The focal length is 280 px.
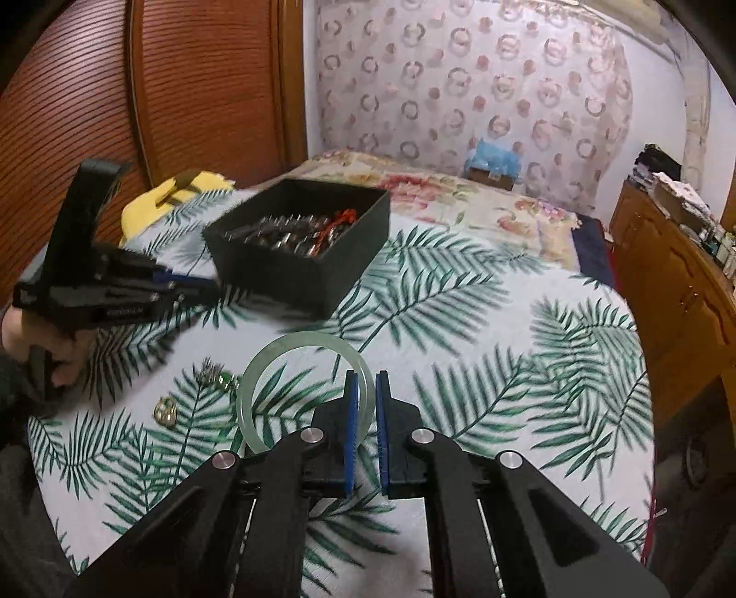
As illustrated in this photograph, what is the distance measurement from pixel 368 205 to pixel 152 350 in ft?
0.800

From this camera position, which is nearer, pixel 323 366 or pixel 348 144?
pixel 323 366

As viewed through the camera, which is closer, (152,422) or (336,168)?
(152,422)

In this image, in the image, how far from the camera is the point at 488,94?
52.88 inches

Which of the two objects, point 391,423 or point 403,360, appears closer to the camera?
point 391,423

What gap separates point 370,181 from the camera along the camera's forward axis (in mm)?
1166

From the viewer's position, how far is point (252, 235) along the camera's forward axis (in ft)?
0.865

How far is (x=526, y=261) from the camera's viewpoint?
0.263 metres

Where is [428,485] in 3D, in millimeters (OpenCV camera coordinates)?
(17, 47, 65)

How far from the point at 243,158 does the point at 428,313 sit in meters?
1.209

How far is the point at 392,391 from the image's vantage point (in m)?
0.173

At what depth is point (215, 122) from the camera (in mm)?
810

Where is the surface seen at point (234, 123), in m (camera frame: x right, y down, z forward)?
(-0.548, -0.779, 0.898)

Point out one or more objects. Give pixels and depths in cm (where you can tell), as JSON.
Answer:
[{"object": "flowered bed cover", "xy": [460, 197], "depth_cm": 106.6}, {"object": "green stone", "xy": [215, 375], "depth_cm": 17.8}, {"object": "pale green bangle", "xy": [294, 354]}]

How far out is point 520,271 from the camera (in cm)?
25.2

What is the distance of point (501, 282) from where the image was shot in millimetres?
243

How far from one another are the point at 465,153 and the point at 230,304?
2023 mm

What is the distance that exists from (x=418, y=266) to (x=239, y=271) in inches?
6.29
